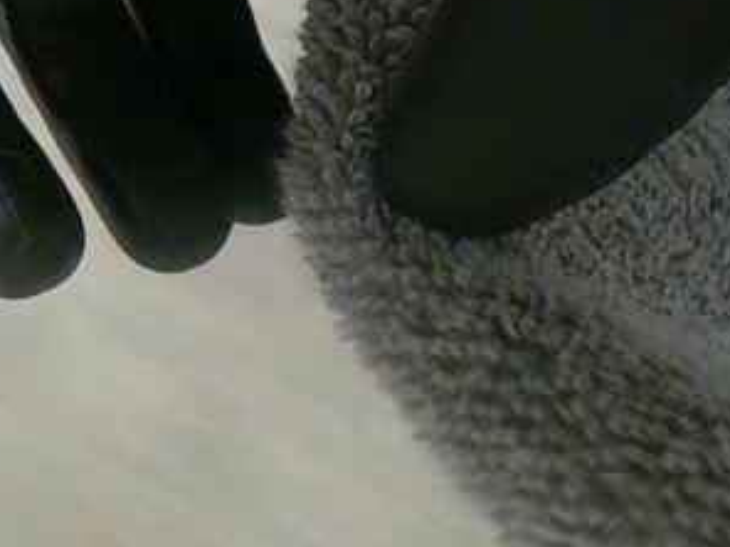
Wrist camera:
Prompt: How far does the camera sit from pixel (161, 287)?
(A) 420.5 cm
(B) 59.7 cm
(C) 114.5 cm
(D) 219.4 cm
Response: B

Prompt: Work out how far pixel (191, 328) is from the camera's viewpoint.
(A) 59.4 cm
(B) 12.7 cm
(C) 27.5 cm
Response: A

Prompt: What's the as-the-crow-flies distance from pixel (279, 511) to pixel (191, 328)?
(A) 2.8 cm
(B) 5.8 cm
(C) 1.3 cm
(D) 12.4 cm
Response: D

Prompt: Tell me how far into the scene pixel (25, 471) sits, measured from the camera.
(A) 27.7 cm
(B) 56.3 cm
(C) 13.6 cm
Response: B

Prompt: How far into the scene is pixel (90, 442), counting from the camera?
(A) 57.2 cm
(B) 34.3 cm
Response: A

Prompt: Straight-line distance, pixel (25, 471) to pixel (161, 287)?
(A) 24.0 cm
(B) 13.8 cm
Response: B

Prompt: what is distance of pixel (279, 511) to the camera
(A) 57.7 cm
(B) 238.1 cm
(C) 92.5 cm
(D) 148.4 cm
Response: A

